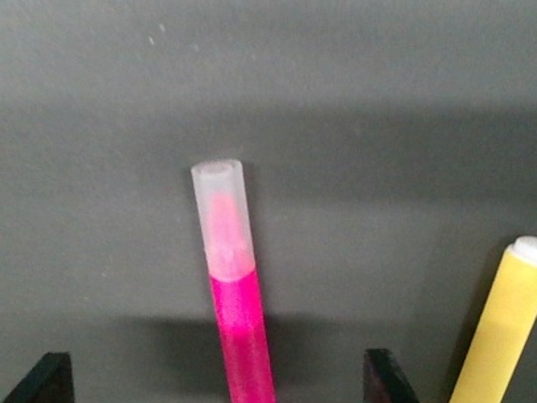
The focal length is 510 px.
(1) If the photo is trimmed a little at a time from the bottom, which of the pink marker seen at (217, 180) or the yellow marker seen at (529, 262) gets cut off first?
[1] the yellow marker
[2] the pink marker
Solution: [1]
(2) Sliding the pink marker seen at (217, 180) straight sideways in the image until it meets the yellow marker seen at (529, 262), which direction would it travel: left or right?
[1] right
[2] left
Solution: [1]
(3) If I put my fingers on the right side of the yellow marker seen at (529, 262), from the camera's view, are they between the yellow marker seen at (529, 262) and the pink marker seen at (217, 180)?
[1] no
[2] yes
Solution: [1]
